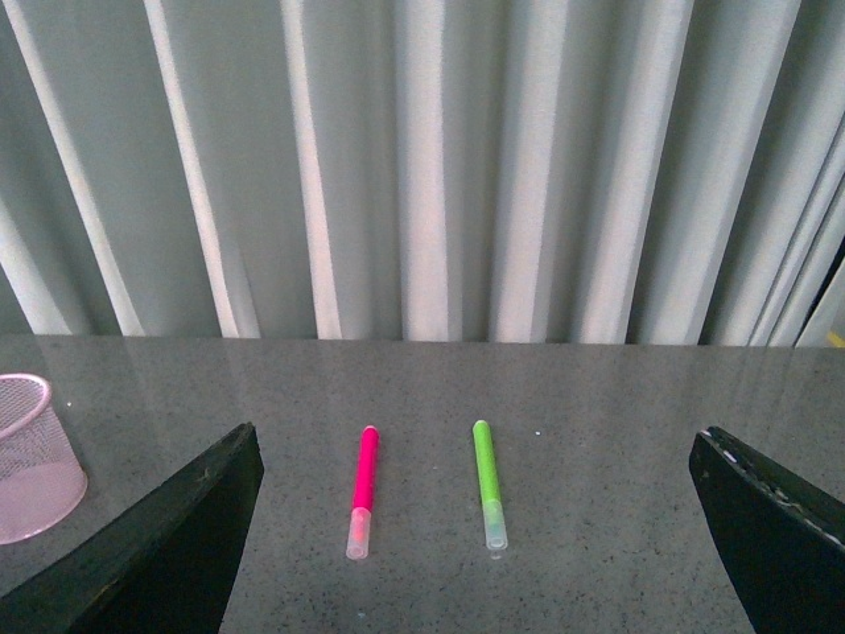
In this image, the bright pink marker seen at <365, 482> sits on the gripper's left.
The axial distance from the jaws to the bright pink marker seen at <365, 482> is 239 millimetres.
